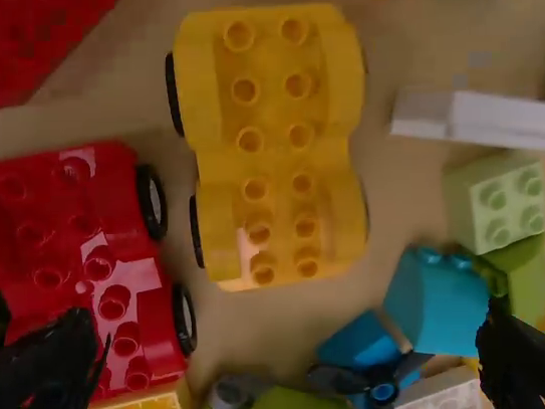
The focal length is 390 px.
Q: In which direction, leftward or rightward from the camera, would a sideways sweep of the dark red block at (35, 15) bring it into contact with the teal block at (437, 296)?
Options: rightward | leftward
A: rightward
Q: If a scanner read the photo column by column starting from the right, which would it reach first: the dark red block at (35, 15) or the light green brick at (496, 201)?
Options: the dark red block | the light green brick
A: the light green brick
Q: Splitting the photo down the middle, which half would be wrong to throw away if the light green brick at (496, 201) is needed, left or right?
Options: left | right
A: right
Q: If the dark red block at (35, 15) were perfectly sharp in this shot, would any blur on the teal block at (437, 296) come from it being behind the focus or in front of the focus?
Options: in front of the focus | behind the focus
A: behind the focus
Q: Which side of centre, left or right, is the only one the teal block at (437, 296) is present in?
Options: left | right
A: right
